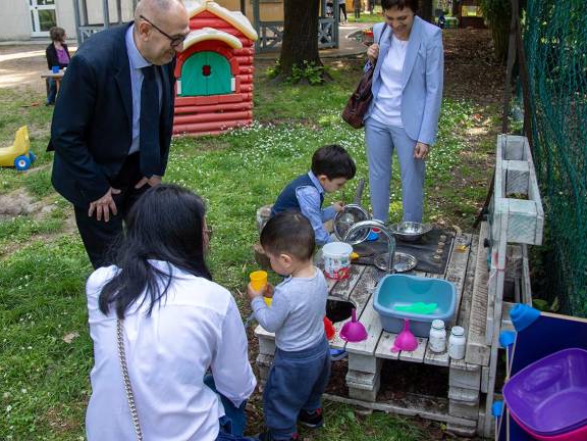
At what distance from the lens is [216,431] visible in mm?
2148

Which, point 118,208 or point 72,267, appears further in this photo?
point 72,267

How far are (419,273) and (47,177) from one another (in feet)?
14.5

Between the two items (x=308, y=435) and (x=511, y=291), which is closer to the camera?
(x=308, y=435)

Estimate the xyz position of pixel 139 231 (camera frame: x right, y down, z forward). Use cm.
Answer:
(-49, 3, 213)

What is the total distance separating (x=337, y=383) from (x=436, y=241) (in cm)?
130

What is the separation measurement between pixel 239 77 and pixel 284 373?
632 centimetres

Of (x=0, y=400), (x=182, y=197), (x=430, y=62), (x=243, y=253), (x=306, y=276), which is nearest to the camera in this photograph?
(x=182, y=197)

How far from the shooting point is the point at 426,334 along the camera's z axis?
321cm

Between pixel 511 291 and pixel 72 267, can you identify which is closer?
pixel 511 291

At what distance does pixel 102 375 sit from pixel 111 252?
0.62 meters

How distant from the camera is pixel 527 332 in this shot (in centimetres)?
223

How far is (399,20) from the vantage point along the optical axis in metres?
4.06

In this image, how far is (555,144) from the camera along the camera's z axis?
3847mm

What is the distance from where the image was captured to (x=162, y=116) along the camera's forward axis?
349 cm

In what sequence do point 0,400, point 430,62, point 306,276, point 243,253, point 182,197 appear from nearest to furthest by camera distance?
point 182,197 → point 306,276 → point 0,400 → point 430,62 → point 243,253

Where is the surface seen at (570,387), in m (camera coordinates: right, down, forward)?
(0.89, 0.53, 2.13)

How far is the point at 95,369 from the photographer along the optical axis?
202cm

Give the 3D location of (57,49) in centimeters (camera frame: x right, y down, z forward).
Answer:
(-392, -284, 1103)

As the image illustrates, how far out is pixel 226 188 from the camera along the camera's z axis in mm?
6385

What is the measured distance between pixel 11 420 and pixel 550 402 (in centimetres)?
248

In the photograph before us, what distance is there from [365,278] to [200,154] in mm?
4267

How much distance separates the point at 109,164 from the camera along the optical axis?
10.9 feet
